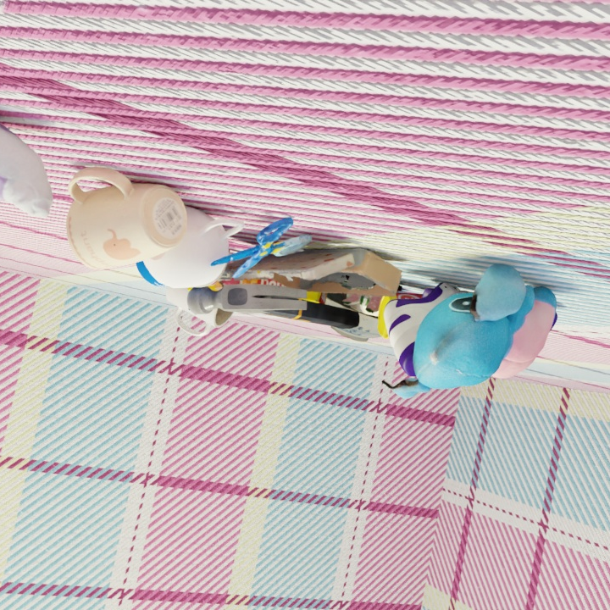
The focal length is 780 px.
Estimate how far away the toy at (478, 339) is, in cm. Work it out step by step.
Edge pixels: (385, 336), (556, 297)
Physical span across the view ≈ 20.0 cm
Span in the image = sqrt((556 - 385)^2 + (336 - 297)^2) = 175 px
Depth = focal length * physical span / span in the image = 780 * 20.0 / 175 = 89.1 cm
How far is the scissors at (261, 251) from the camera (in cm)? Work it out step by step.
Edge pixels: (211, 265), (292, 224)
Physical span across the view ≈ 9.9 cm
Span in the image = sqrt((292 - 211)^2 + (265 - 224)^2) = 91 px
Depth = focal length * physical span / span in the image = 780 * 9.9 / 91 = 84.9 cm
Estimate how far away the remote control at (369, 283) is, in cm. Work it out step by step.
Edge pixels: (340, 282), (399, 285)
Physical span across the view ≈ 8.3 cm
Span in the image = sqrt((399 - 340)^2 + (285 - 282)^2) = 59 px
Depth = focal length * physical span / span in the image = 780 * 8.3 / 59 = 109.7 cm
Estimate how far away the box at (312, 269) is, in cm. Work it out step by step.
Edge pixels: (248, 271), (401, 279)
Physical span across the view ≈ 18.9 cm
Span in the image = sqrt((401 - 248)^2 + (279 - 271)^2) = 153 px
Depth = focal length * physical span / span in the image = 780 * 18.9 / 153 = 96.4 cm
